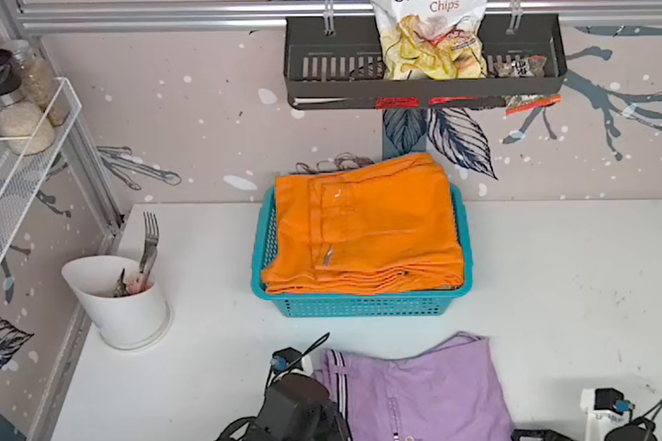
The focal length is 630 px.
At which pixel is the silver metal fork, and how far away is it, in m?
(148, 254), 1.032 m
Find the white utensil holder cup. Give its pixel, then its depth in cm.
(125, 301), 96.0 cm
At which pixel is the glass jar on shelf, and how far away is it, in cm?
(36, 74), 86.5 cm
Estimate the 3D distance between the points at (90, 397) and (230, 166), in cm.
48.2
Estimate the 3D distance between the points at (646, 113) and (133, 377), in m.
1.003
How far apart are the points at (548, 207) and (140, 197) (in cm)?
80.7
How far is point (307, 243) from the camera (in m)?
1.062
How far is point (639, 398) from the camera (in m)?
0.979
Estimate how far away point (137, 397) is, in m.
0.996
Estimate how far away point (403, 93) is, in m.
0.916
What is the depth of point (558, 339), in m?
1.034
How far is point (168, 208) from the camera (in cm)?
124.8
